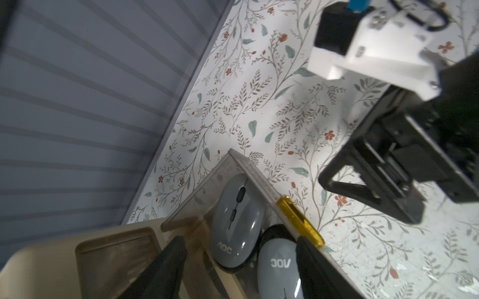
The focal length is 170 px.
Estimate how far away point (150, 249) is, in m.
0.174
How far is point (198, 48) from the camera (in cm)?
43.7
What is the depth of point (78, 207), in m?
0.401
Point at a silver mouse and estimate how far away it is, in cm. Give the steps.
Pixel: (238, 215)
Edges: (212, 218), (261, 227)
Size in pixels = √((261 − 212)² + (227 − 218)²) = 50 px
True size ≈ 6.0 cm
Depth = focal length × true size ÷ size in pixels = 170 × 6.0 ÷ 50 = 20.4 cm
